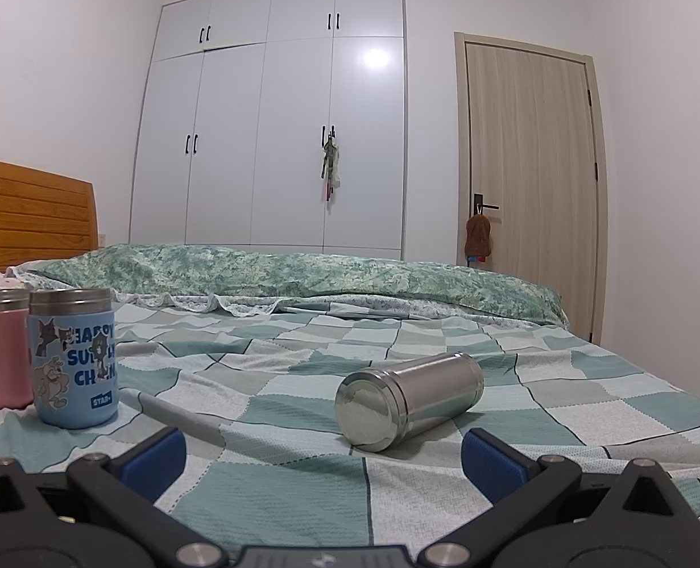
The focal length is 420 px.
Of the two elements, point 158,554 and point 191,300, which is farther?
point 191,300

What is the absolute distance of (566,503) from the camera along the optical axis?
7.4 centimetres

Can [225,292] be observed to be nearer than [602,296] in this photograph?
Yes

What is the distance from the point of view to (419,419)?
29.8cm

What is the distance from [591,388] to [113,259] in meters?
1.41

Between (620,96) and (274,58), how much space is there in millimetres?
2036

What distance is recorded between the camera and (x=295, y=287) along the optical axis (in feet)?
3.68

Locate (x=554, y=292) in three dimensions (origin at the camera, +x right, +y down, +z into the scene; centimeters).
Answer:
(63.2, 1.4, 120.5)

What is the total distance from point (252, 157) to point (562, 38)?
2087 millimetres

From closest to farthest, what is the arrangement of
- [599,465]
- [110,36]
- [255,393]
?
[599,465] → [255,393] → [110,36]

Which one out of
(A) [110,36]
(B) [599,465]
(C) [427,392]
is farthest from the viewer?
(A) [110,36]

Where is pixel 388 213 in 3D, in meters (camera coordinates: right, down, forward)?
(0.206, -0.382, 2.256)

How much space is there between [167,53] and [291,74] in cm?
95.5

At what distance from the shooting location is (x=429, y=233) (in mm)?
2234

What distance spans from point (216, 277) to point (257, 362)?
2.471 feet

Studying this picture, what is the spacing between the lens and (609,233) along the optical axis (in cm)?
210.8

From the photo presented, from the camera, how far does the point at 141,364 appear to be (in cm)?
47.4

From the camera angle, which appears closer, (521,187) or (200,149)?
(521,187)

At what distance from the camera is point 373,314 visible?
1018 mm

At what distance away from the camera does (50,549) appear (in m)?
0.04

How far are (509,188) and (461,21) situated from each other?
1104 millimetres

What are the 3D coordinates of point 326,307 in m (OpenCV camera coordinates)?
(-0.057, 0.057, 1.045)

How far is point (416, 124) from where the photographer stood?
2226 mm
